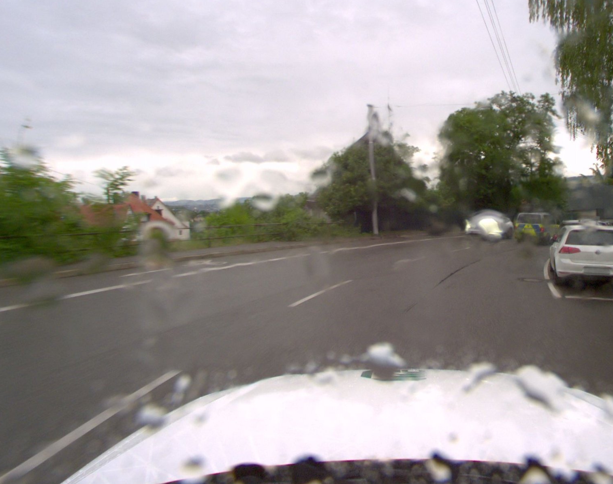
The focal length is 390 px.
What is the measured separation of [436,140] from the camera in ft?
125

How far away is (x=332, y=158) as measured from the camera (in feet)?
93.3

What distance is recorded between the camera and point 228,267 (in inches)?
477

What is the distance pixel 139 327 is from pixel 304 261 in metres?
7.89

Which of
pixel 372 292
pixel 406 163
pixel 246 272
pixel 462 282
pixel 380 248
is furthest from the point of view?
pixel 406 163

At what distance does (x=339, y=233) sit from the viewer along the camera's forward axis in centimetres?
2357

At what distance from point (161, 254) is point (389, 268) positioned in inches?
292

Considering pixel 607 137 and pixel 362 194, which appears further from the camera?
pixel 362 194

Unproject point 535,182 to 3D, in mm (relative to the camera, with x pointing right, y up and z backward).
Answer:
(22232, 5608, -34186)

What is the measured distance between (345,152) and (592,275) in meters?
22.2

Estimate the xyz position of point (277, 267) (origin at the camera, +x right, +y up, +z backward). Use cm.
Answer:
(-70, -71, -1200)

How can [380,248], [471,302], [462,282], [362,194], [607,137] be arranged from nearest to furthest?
[471,302] → [462,282] → [607,137] → [380,248] → [362,194]

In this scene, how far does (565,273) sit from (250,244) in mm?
12778

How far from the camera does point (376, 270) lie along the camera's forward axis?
11.4m

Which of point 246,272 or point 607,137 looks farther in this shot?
point 607,137

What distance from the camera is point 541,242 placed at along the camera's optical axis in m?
20.7

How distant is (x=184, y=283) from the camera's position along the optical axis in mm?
9693

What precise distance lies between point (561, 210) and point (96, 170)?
143 feet

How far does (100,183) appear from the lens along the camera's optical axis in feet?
46.7

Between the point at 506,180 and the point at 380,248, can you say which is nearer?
the point at 380,248

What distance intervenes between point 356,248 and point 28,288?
1157 centimetres

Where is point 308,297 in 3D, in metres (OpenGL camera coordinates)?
(0.12, -1.04, -7.76)

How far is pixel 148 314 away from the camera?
6811 mm
